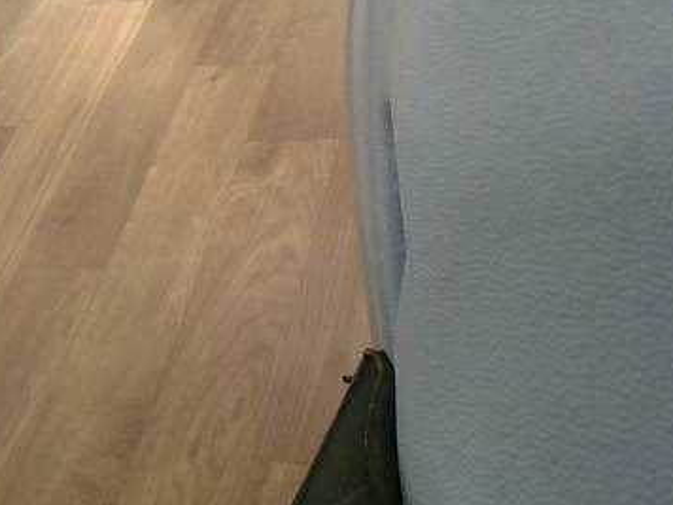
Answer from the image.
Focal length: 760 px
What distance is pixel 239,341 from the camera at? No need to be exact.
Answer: Roughly 28 inches from the viewpoint.
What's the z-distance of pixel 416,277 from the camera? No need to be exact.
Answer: About 3 inches from the camera.
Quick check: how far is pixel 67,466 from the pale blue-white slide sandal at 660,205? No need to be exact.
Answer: Looks like 28 inches.
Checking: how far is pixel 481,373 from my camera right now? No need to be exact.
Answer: I'd say 3 inches.
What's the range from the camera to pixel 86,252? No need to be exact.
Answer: Close to 33 inches.
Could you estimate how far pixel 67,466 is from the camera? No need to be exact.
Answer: About 27 inches from the camera.
